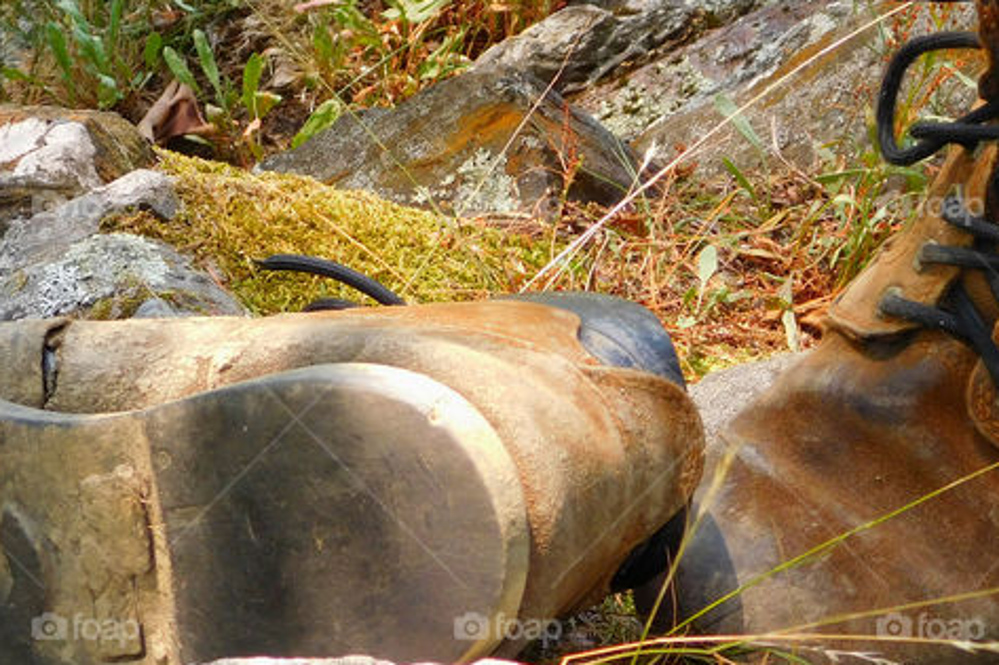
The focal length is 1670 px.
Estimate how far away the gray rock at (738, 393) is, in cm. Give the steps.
Endpoints: (798, 355), (708, 446)
True size ≈ 17.3 cm
Size in pixels = √((798 − 708)² + (446 − 355)²) = 128 px
Depth = focal length × true size / size in pixels = 1670 × 17.3 / 128 = 225.7 cm
